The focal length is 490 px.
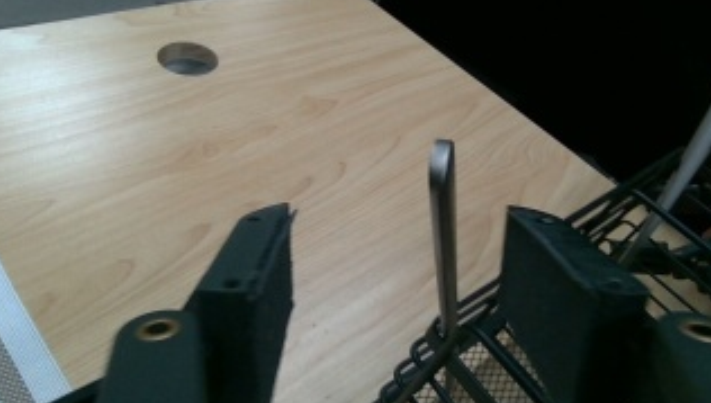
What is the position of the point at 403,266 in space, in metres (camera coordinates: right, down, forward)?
(0.032, 0.043, 0.320)

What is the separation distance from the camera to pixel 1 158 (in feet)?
0.99

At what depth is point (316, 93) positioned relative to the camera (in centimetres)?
42.4

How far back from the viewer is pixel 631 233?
0.37 meters

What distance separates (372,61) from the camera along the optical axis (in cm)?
48.1

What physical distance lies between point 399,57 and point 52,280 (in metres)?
0.37

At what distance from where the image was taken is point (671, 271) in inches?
13.44

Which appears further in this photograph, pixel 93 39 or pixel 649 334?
pixel 93 39

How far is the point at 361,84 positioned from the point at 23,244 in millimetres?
294

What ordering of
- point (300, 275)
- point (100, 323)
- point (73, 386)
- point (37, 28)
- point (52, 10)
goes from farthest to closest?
point (52, 10) > point (37, 28) > point (300, 275) > point (100, 323) > point (73, 386)

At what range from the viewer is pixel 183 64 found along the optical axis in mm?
410

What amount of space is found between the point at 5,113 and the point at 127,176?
9.7cm

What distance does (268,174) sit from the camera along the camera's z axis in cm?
34.7

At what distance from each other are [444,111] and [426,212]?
0.440ft

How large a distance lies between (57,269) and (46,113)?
0.432ft

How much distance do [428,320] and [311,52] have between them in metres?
0.28

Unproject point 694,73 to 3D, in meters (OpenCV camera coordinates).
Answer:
(0.654, -0.248, 0.943)

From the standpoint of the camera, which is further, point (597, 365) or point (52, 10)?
point (52, 10)

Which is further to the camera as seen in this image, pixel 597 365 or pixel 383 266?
pixel 383 266

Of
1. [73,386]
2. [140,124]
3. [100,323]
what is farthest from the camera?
[140,124]

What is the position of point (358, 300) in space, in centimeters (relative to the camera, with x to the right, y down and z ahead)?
(0.2, 6.0, 29.5)

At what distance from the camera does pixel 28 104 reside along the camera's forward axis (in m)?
0.34

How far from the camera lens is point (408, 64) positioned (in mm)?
495
